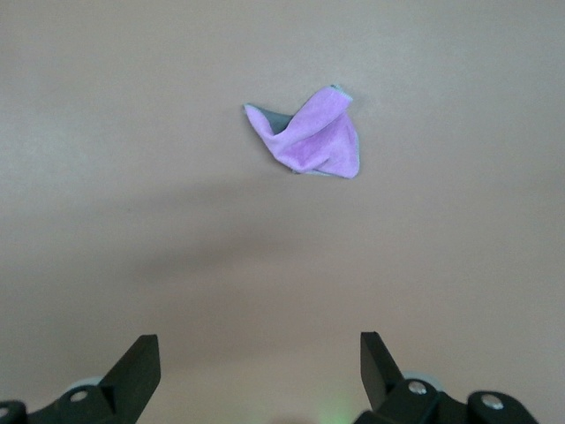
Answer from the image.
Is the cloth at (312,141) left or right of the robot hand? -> right
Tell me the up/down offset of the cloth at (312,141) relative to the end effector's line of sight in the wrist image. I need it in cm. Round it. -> up 13cm
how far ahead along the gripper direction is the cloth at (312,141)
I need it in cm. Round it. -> 38cm
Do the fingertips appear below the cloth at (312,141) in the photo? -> yes
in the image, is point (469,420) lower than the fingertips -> yes
